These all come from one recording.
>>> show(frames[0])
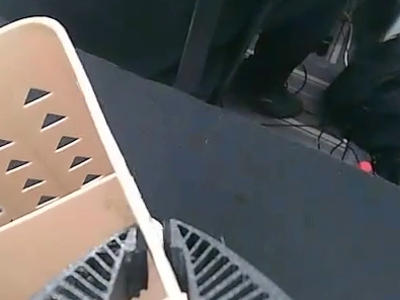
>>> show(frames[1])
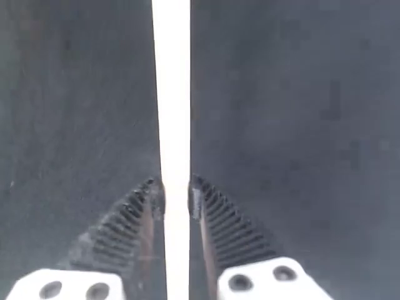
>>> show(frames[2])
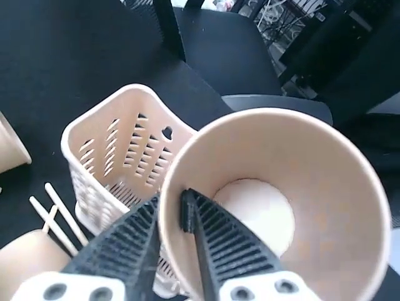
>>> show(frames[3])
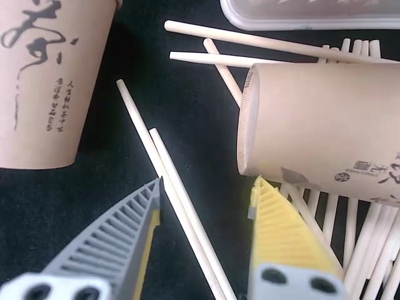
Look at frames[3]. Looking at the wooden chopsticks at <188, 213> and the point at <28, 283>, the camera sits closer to the point at <28, 283>.
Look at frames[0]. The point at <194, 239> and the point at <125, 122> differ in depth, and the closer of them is the point at <194, 239>.
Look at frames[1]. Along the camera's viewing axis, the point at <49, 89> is 17.4 cm out.
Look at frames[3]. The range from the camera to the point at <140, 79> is 17.7 cm.
